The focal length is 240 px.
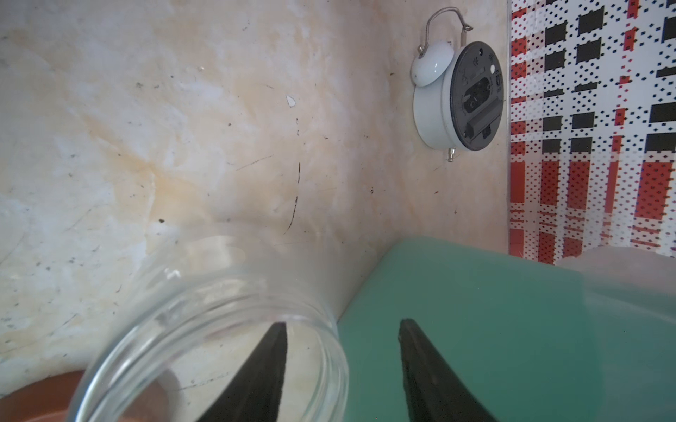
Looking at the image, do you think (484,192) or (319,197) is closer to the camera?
(319,197)

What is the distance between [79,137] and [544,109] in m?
0.506

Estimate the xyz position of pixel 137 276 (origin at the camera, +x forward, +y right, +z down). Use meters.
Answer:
(0.134, -0.115, 0.037)

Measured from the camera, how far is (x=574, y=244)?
37.3 centimetres

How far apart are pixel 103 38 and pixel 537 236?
56.1 cm

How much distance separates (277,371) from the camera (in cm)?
8.4

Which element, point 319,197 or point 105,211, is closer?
point 105,211

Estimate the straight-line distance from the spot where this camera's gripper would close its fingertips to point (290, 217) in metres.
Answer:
0.103

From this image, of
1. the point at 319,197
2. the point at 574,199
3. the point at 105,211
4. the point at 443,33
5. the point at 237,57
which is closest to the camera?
the point at 105,211

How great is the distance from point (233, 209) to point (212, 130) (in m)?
0.047

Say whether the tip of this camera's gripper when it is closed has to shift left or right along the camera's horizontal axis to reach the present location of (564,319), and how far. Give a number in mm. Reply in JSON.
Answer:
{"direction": "right", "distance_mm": 110}

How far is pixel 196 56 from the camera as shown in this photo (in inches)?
5.33

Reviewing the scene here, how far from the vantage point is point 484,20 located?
0.916 ft

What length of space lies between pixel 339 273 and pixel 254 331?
3.16 inches

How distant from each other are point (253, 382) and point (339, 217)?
0.148m

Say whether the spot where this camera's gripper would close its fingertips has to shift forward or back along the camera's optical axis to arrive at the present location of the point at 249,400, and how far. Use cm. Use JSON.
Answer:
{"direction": "back", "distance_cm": 3.5}

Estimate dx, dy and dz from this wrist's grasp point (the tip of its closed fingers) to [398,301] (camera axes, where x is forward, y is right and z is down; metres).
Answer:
(0.089, 0.044, 0.017)

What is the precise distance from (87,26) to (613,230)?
55.8cm

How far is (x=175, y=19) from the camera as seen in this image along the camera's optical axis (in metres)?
0.128

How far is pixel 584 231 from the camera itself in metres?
0.357

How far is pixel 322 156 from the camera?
0.188 metres

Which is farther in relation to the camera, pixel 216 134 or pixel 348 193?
pixel 348 193

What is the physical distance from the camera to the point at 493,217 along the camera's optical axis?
1.182 feet

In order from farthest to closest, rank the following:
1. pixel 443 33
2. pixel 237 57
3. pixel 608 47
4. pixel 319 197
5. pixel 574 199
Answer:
pixel 574 199
pixel 608 47
pixel 443 33
pixel 319 197
pixel 237 57

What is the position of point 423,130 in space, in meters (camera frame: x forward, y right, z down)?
(0.239, 0.083, -0.072)

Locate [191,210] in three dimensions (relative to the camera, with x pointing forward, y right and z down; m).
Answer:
(0.144, -0.091, 0.002)

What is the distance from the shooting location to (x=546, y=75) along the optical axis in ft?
1.114
